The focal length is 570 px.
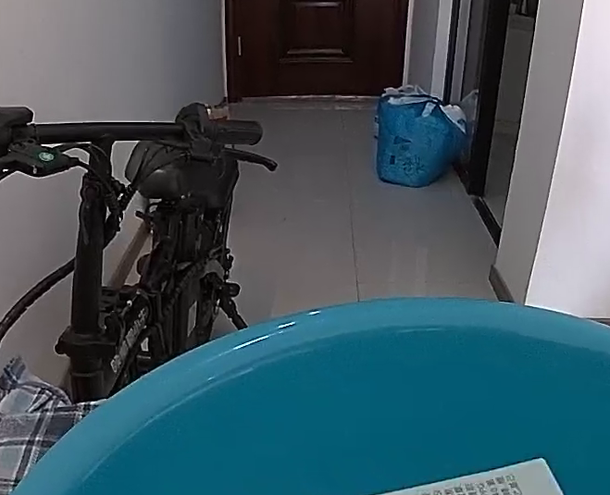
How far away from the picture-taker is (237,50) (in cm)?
377.7

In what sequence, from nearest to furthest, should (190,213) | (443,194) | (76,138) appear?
1. (76,138)
2. (190,213)
3. (443,194)

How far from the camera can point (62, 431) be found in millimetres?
303

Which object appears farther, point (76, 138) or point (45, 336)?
point (45, 336)

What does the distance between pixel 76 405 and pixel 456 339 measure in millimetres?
233

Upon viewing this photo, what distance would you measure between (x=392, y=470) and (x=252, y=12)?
3836 mm

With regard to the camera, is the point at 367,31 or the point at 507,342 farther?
the point at 367,31

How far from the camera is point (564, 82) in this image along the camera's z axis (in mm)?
1250

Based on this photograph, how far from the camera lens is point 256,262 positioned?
6.439ft

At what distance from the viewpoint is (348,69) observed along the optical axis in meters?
3.82

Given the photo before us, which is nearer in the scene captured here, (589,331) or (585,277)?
(589,331)

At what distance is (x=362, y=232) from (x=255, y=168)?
814mm

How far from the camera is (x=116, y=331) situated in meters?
0.68

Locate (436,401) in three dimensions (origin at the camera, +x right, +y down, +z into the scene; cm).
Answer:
(5.9, 6.8, 24.3)

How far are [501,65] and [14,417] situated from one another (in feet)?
7.42

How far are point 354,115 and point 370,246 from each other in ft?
5.66

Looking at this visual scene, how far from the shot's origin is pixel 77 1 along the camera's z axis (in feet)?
4.71

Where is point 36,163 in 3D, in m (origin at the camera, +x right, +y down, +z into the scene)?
(-0.252, -0.090, 0.493)

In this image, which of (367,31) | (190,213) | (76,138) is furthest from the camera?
(367,31)

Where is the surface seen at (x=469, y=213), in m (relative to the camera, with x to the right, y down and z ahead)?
(0.668, -0.155, 2.283)

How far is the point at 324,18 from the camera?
365.7cm

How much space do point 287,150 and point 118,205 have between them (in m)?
2.39

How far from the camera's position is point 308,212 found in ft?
7.56
